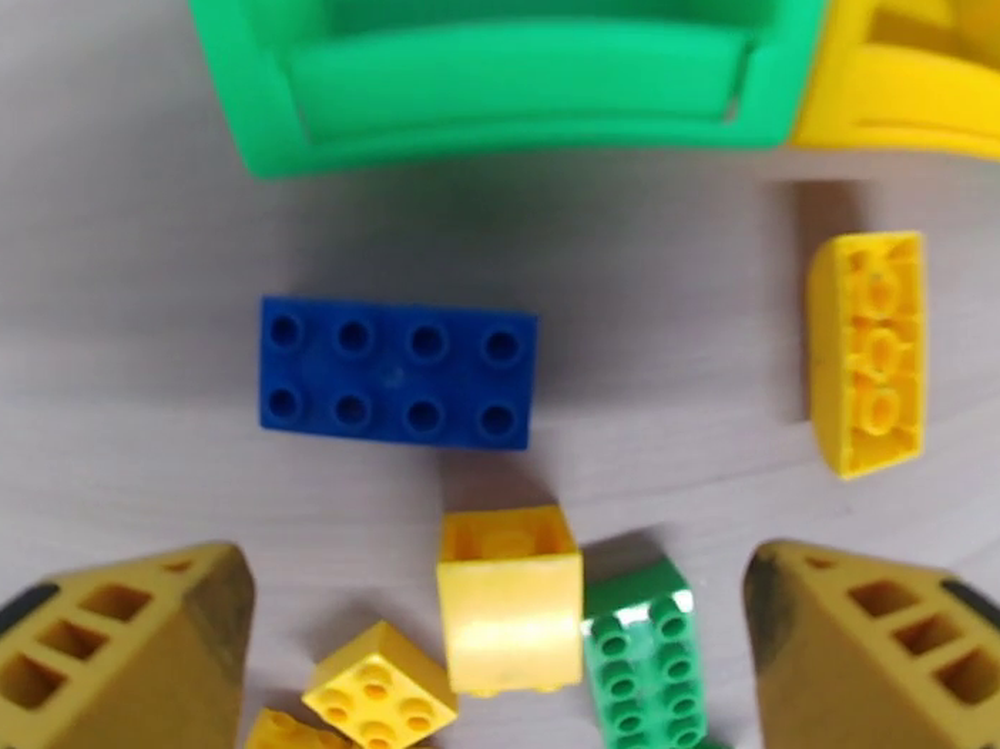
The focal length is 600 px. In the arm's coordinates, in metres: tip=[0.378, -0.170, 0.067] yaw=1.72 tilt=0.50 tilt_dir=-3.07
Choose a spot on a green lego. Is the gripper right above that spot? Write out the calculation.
Green lego: at (638, 627)
Spot straight below the gripper: (482, 488)
Error right in the picture: about 0.040 m
Error up in the picture: about -0.035 m
Picture right, in the arm's axes = (cos(yaw), sin(yaw)) = (cos(1.72), sin(1.72)) = (-0.149, 0.989)
Picture up, in the arm's axes = (-sin(yaw), cos(yaw)) = (-0.989, -0.149)
Move = error right * picture right + error up * picture up = 0.040 * (-0.149, 0.989) + (-0.035) * (-0.989, -0.149) = (0.029, 0.045) m
Target = tip + move = (0.378, -0.170) + (0.029, 0.045) = (0.407, -0.125) m
Distance to move = sqrt(0.029^2 + 0.045^2) = 0.054 m
Lined up (within 0.02 m)? 0.054 >= 0.02, so no
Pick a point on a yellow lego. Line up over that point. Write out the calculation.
Yellow lego: at (512, 581)
Spot straight below the gripper: (482, 488)
Error right in the picture: about 0.005 m
Error up in the picture: about -0.012 m
Picture right, in the arm's axes = (cos(yaw), sin(yaw)) = (cos(1.72), sin(1.72)) = (-0.149, 0.989)
Picture up, in the arm's axes = (-sin(yaw), cos(yaw)) = (-0.989, -0.149)
Move = error right * picture right + error up * picture up = 0.005 * (-0.149, 0.989) + (-0.012) * (-0.989, -0.149) = (0.011, 0.007) m
Target = tip + move = (0.378, -0.170) + (0.011, 0.007) = (0.389, -0.163) m
Distance to move = sqrt(0.011^2 + 0.007^2) = 0.013 m
Lined up before the move (within 0.02 m)? 0.013 < 0.02, so yes
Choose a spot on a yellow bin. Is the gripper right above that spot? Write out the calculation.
Yellow bin: at (923, 56)
Spot straight below the gripper: (482, 488)
Error right in the picture: about 0.103 m
Error up in the picture: about 0.107 m
Picture right, in the arm's axes = (cos(yaw), sin(yaw)) = (cos(1.72), sin(1.72)) = (-0.149, 0.989)
Picture up, in the arm's axes = (-sin(yaw), cos(yaw)) = (-0.989, -0.149)
Move = error right * picture right + error up * picture up = 0.103 * (-0.149, 0.989) + 0.107 * (-0.989, -0.149) = (-0.121, 0.086) m
Target = tip + move = (0.378, -0.170) + (-0.121, 0.086) = (0.257, -0.084) m
Distance to move = sqrt((-0.121)^2 + 0.086^2) = 0.148 m
Lined up (within 0.02 m)? 0.148 >= 0.02, so no
